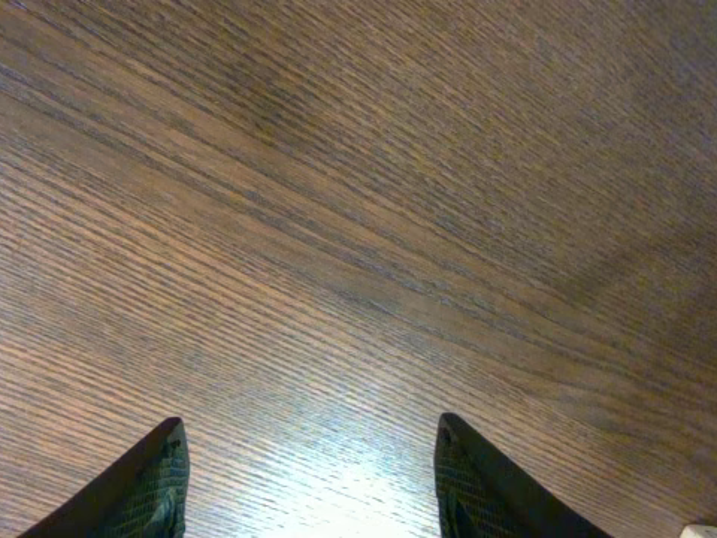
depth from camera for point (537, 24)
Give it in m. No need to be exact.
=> approximately 0.15 meters
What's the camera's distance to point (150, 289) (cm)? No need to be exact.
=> approximately 13 centimeters
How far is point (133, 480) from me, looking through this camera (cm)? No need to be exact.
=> approximately 7 centimeters
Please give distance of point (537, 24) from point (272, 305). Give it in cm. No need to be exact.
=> approximately 11 centimeters
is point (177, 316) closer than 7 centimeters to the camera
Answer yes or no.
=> no
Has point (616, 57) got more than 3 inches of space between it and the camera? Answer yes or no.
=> yes
